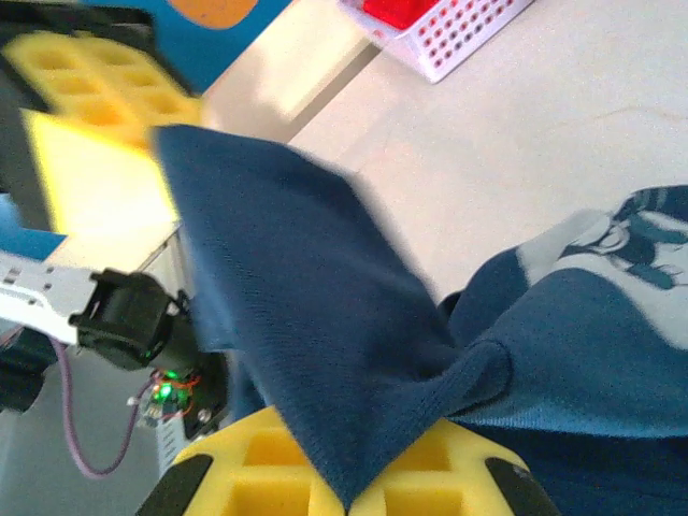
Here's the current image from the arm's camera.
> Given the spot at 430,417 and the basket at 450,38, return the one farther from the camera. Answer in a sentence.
Of the spot at 430,417 and the basket at 450,38, the one sitting further away is the basket at 450,38.
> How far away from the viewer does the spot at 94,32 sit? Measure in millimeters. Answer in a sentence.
The spot at 94,32 is at a depth of 131 mm.
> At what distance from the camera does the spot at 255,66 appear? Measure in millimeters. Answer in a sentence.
The spot at 255,66 is at a depth of 649 mm.
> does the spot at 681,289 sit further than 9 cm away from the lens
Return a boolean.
True
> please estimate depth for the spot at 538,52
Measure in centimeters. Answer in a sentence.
The spot at 538,52 sits 44.5 cm from the camera.
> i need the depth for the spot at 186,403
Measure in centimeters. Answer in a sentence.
The range from the camera to the spot at 186,403 is 47.0 cm.
